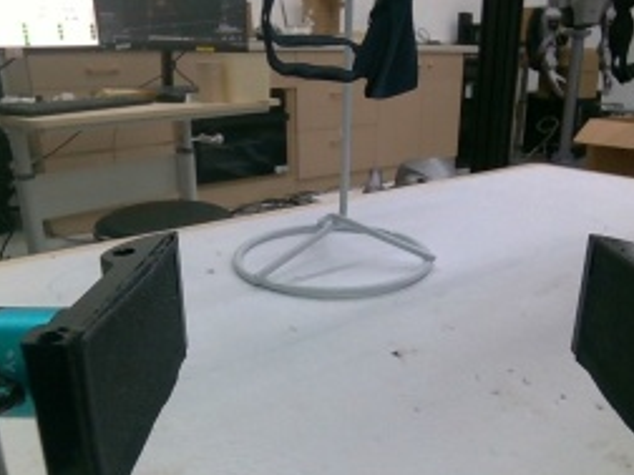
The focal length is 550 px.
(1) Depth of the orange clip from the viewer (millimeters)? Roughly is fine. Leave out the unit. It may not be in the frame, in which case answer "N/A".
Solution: N/A
